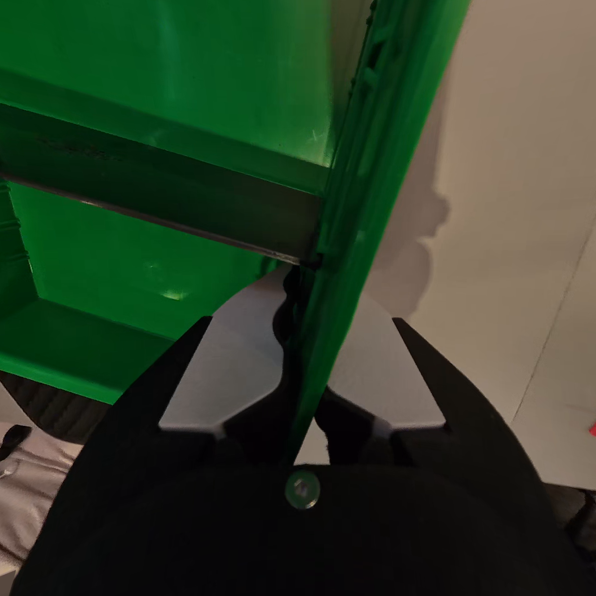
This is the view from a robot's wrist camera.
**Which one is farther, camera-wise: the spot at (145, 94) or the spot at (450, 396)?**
spot at (145, 94)

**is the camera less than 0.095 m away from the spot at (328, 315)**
yep

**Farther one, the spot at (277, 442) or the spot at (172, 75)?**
spot at (172, 75)

